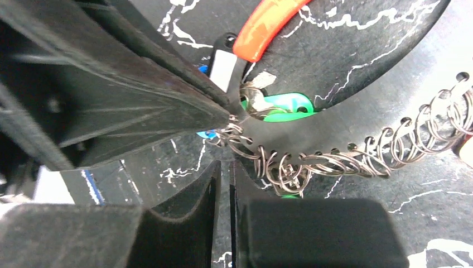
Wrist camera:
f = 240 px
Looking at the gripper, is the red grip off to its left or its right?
right
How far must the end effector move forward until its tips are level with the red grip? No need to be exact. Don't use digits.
four centimetres
